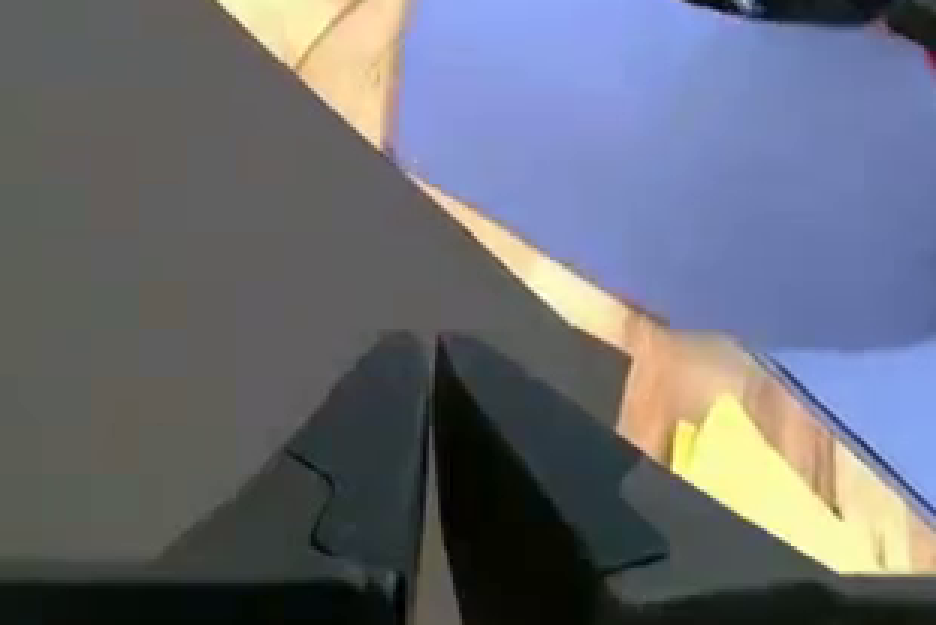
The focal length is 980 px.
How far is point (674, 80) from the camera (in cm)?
48.8
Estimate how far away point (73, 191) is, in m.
0.273
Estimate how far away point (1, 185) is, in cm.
26.0
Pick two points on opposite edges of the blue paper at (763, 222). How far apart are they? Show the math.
True span ≈ 14.5 cm
Endpoints: (692, 327), (890, 38)
Span in pixels = √((890 - 692)² + (327 - 38)²) = 350 px
